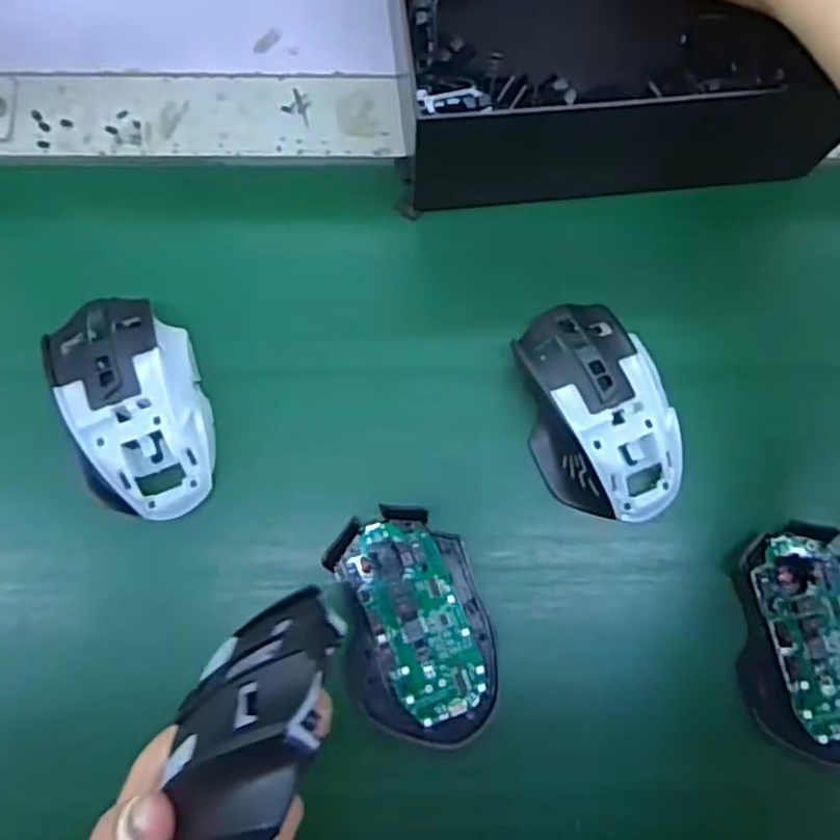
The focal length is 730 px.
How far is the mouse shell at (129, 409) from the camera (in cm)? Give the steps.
Endpoints: (100, 299), (169, 520)
Real size ≈ 11.7 cm
Size in the image = √((169 − 100)² + (520 − 299)²) = 232 px
Depth = focal length × real size ÷ size in the image = 730 × 11.7 ÷ 232 = 36.8 cm
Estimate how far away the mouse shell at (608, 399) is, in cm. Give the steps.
Endpoints: (582, 304), (619, 521)
Real size ≈ 11.2 cm
Size in the image = √((619 − 582)² + (521 − 304)²) = 220 px
Depth = focal length × real size ÷ size in the image = 730 × 11.2 ÷ 220 = 37.2 cm
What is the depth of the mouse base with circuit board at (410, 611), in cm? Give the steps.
Endpoints: (384, 504), (438, 748)
Real size ≈ 12.5 cm
Size in the image = √((438 − 384)² + (748 − 504)²) = 250 px
Depth = focal length × real size ÷ size in the image = 730 × 12.5 ÷ 250 = 36.5 cm
